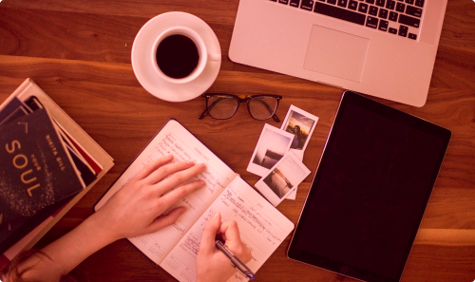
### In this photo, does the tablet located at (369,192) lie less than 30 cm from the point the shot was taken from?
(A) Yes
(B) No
(B) No

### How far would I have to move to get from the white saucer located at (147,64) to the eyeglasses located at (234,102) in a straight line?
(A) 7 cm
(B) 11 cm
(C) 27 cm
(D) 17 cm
(D) 17 cm

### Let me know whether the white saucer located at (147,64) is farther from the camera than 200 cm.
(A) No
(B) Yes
(A) No

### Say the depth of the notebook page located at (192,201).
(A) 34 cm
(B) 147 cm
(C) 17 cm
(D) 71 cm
(D) 71 cm

